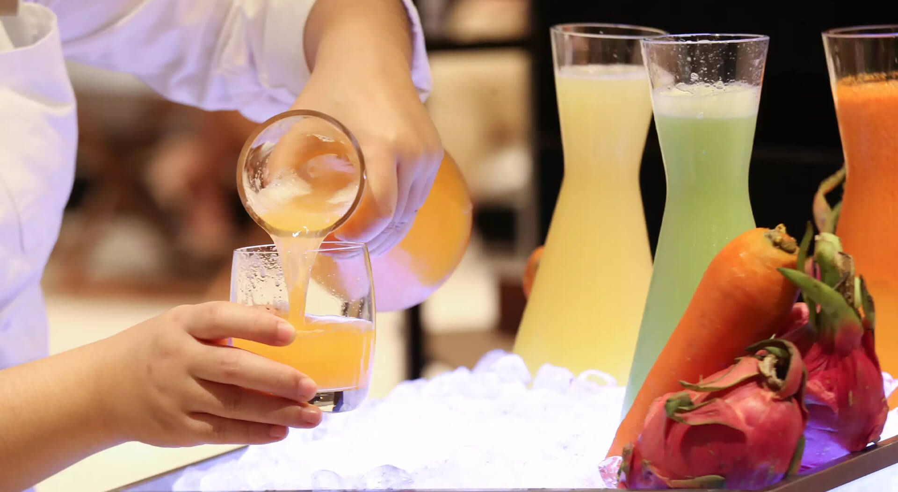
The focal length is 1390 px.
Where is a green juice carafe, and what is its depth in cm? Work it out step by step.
Pixel: (696, 169)
Edge pixels: (623, 414), (720, 37)
Size in the image = sqrt((720 - 623)^2 + (414 - 37)^2) = 389 px
Real size ≈ 24.5 cm
Depth = focal length * real size / size in the image = 1390 * 24.5 / 389 = 87.5 cm
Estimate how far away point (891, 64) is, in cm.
87.5
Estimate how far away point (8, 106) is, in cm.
104.0
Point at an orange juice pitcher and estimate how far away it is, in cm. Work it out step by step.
Pixel: (393, 264)
Edge pixels: (251, 134), (456, 266)
Size in the image = sqrt((456 - 251)^2 + (266 - 134)^2) = 244 px
Real size ≈ 17.0 cm
Depth = focal length * real size / size in the image = 1390 * 17.0 / 244 = 96.8 cm
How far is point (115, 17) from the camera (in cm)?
119.2
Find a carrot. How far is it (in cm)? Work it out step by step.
Pixel: (721, 318)
Edge pixels: (608, 454), (789, 237)
Size in the image = sqrt((789 - 608)^2 + (454 - 237)^2) = 283 px
Real size ≈ 15.8 cm
Depth = focal length * real size / size in the image = 1390 * 15.8 / 283 = 77.6 cm
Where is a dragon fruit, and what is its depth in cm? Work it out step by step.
Pixel: (836, 356)
Edge pixels: (827, 234), (843, 454)
Size in the image = sqrt((843 - 827)^2 + (454 - 234)^2) = 221 px
Real size ≈ 11.8 cm
Depth = focal length * real size / size in the image = 1390 * 11.8 / 221 = 74.2 cm
